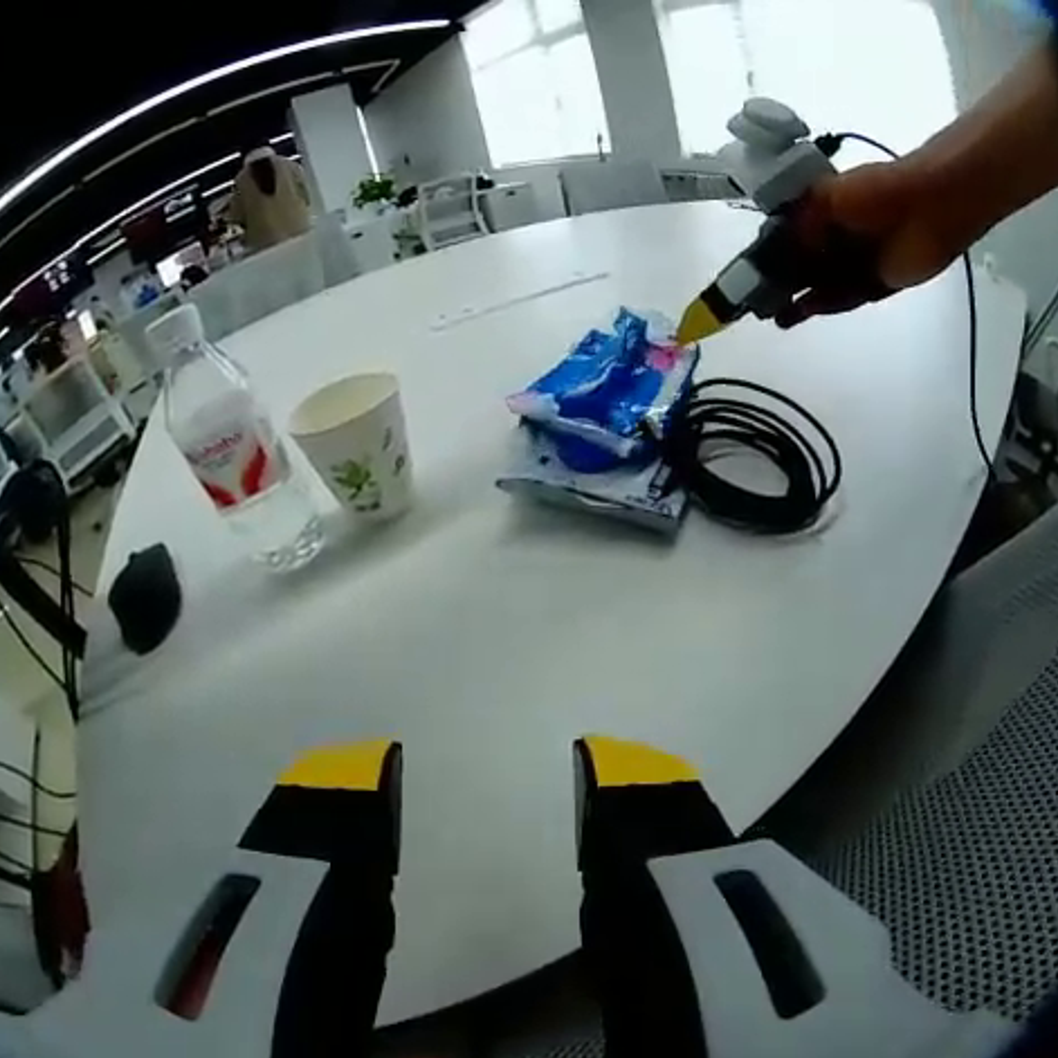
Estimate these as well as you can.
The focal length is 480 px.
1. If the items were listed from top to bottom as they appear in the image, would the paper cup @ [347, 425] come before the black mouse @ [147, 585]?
Yes.
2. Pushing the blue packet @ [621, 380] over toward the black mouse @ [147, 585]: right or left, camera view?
Left.
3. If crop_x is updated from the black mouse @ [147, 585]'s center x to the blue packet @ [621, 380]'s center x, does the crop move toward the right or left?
Right.
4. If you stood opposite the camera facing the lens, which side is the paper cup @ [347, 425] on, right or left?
Right.
